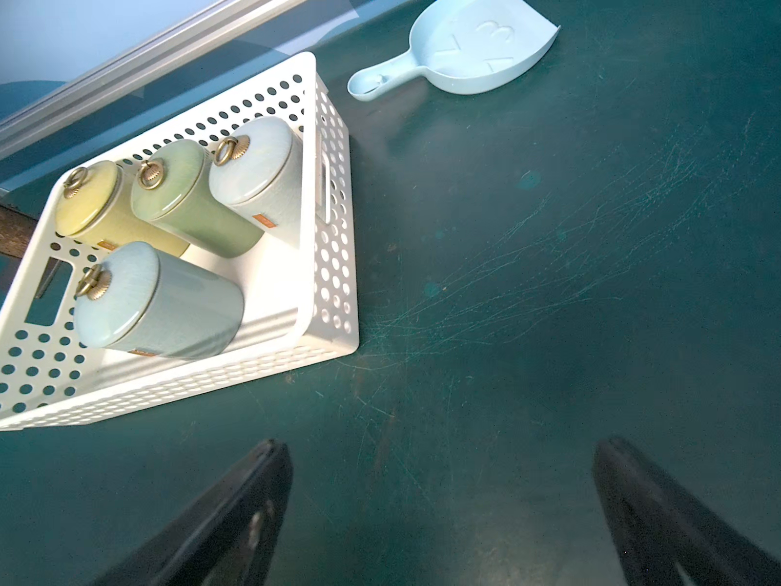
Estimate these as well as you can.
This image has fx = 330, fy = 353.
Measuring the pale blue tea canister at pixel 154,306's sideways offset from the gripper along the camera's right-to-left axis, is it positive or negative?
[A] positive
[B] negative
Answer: A
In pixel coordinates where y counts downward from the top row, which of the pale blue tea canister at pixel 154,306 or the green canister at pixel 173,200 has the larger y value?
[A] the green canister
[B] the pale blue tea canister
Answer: B
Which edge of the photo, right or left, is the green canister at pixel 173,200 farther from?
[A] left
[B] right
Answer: B
